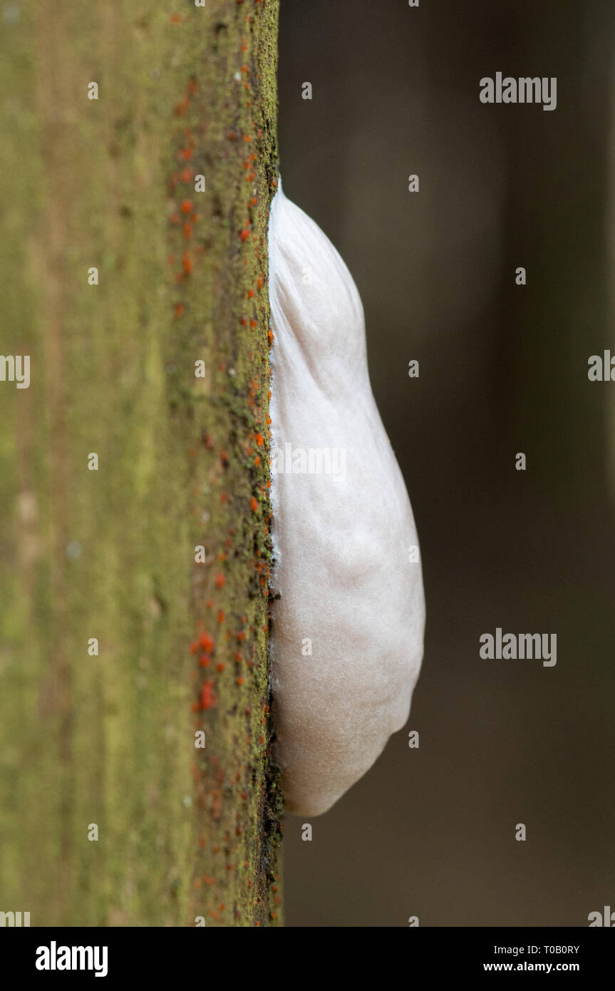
Q1. How far does the camera sit from the white slime mould, in centimetres? A rough figure will do. Don't use digits.
A1. thirteen centimetres

Q2. Can you estimate how long the white slime mould is, in centimetres? A rough figure will do. Don't use digits.
A2. seven centimetres

